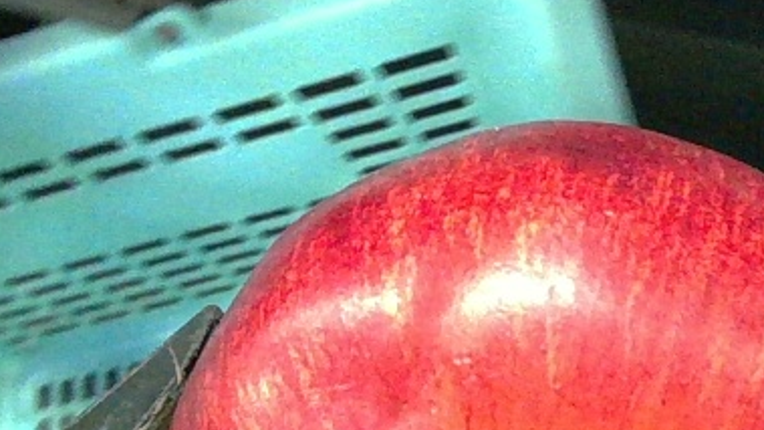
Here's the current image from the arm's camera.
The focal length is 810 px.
Horizontal direction the basket at (49, 190) must be moved in the image to align with the gripper: right.
To place the basket at (49, 190) at the apple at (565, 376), the robot would have to move it horizontally to the right in the image.
the basket at (49, 190) is the destination; in depth from the camera, the apple goes farther
